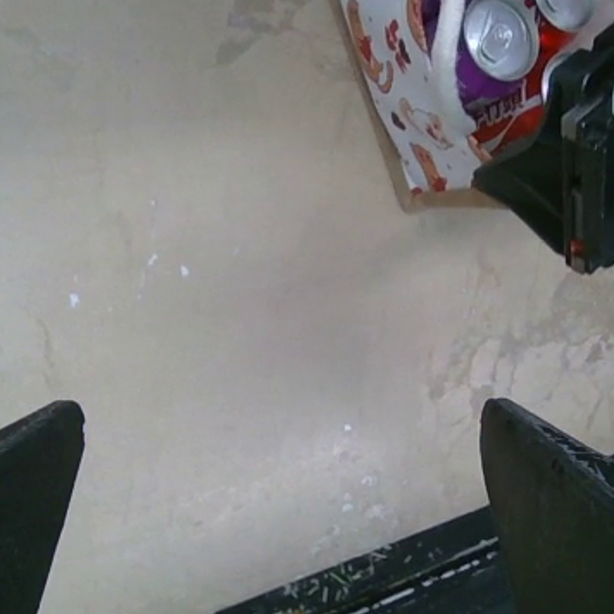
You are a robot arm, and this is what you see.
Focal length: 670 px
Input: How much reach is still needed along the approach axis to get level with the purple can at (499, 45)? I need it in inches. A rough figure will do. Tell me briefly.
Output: Approx. 12 inches.
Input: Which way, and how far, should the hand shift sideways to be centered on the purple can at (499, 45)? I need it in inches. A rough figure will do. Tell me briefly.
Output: Around 5 inches right.
